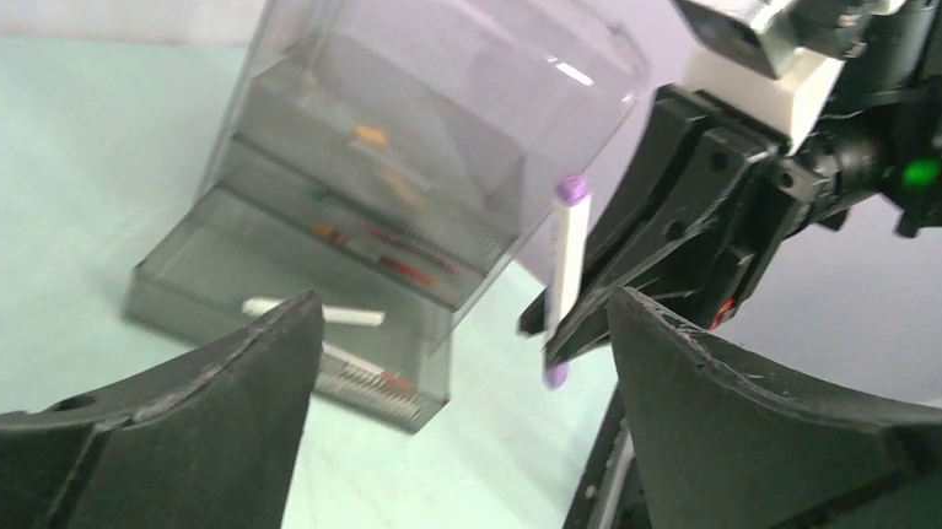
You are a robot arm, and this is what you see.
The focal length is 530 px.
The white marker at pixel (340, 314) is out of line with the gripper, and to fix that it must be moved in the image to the right.
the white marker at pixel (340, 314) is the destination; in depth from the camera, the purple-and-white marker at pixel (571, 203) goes farther
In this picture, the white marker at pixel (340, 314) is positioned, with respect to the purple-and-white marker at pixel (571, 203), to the left.
